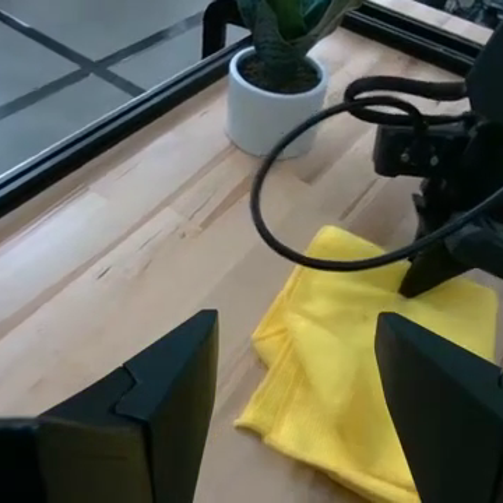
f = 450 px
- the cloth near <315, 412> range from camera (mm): 310
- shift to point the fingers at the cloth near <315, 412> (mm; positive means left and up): -24, -152
